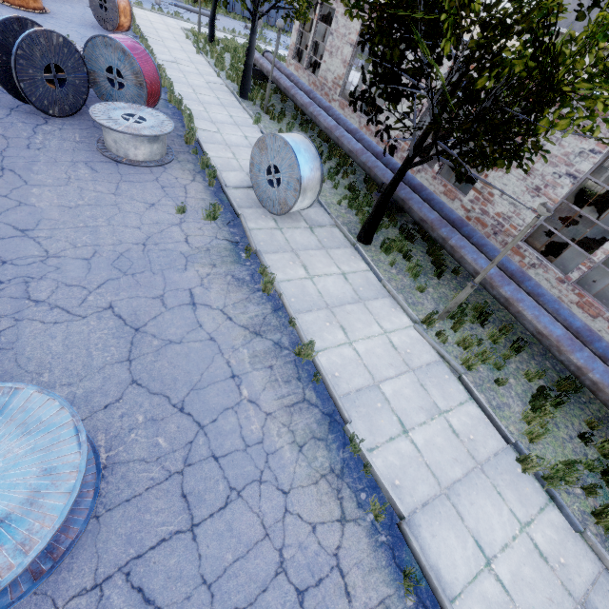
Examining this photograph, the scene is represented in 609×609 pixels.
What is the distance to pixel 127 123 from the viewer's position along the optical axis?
325 inches

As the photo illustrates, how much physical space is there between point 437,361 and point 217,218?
21.1ft

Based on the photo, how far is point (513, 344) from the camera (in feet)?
26.1

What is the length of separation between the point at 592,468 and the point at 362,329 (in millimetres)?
5205

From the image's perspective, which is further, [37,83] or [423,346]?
[37,83]

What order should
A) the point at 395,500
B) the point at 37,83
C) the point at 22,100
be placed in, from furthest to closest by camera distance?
the point at 22,100
the point at 37,83
the point at 395,500

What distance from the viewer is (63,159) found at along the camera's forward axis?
7848 mm

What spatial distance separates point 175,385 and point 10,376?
2.16 m

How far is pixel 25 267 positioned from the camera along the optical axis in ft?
17.9

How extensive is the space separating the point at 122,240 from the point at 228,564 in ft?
20.2

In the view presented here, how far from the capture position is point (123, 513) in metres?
3.66

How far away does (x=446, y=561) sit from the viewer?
427 cm

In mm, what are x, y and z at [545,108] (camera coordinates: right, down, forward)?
(3868, -3136, 4883)

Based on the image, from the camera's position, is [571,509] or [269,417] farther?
[571,509]

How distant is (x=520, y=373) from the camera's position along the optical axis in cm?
747

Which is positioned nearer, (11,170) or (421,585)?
(421,585)

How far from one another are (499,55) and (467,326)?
5.74 m

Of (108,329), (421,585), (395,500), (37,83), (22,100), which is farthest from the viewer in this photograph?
(22,100)

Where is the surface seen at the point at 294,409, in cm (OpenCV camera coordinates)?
(-17, 178, 515)

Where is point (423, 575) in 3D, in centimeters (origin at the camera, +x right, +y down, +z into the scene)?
(161, 365, 411)

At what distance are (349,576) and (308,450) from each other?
156 cm

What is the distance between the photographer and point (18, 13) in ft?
46.1

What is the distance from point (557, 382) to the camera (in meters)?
7.55
